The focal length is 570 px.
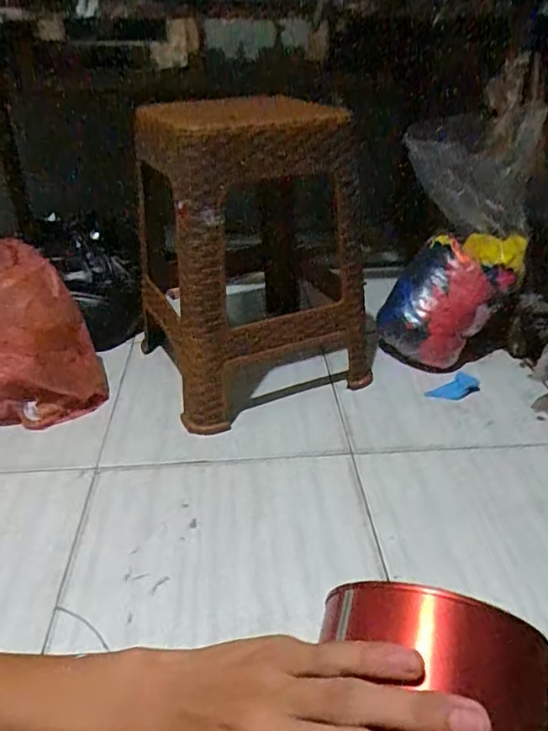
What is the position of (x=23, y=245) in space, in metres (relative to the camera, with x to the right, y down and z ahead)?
(-0.475, -0.227, 1.072)

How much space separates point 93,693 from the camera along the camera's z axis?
0.287 meters

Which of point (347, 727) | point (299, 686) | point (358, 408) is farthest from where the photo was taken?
point (358, 408)

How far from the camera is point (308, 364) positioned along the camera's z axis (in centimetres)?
111.0

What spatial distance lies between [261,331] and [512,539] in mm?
485

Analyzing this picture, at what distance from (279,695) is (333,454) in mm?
677

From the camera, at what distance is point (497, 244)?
3.393 feet

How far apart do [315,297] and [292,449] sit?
0.846ft

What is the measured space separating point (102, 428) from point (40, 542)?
0.252m

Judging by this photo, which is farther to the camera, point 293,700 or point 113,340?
point 113,340

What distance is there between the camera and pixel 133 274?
1.129m

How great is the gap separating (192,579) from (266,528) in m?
0.121

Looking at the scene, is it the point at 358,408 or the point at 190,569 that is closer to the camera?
the point at 190,569

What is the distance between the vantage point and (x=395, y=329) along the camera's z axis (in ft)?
3.522

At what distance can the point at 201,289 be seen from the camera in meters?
0.850

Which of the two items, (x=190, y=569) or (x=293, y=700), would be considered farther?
(x=190, y=569)

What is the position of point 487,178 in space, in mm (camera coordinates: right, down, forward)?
(396, -346, 1048)

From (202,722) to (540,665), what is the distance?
15.3 centimetres

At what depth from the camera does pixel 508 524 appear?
78.2cm

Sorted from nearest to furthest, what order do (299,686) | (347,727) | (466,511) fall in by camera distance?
(347,727) → (299,686) → (466,511)

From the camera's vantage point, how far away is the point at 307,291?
0.947 metres

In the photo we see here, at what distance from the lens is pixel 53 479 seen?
2.859 feet

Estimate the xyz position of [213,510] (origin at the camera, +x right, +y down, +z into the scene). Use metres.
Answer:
(-0.086, 0.204, 0.797)
